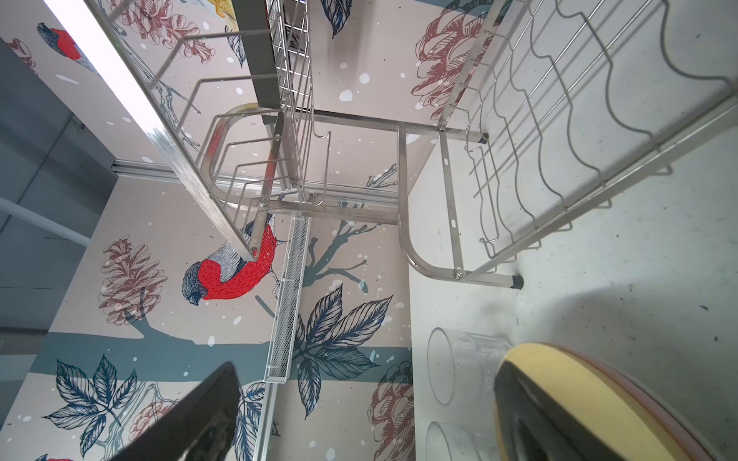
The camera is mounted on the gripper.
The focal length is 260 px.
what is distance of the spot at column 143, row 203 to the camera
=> around 81 centimetres
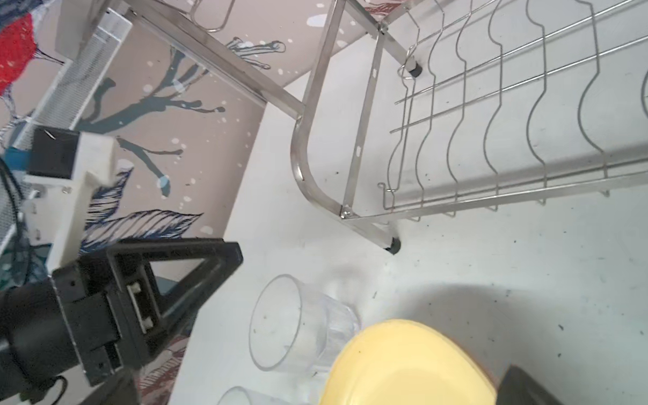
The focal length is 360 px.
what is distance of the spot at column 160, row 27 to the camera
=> around 26 centimetres
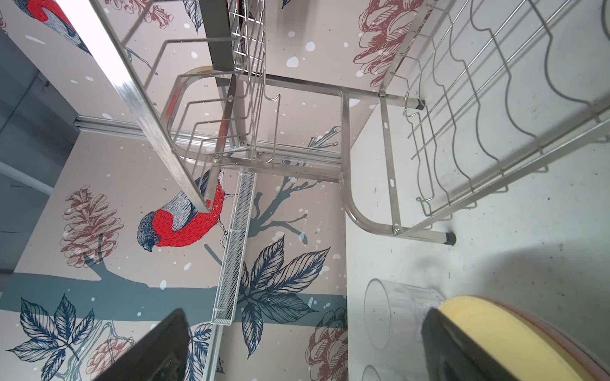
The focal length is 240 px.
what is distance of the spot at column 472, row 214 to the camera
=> around 29 centimetres
